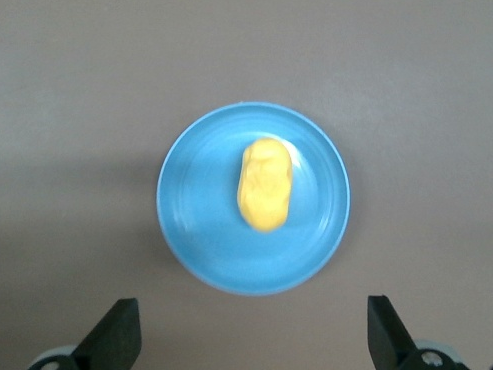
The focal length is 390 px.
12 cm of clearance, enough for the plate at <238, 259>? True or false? false
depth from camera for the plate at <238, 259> 419 mm or so.
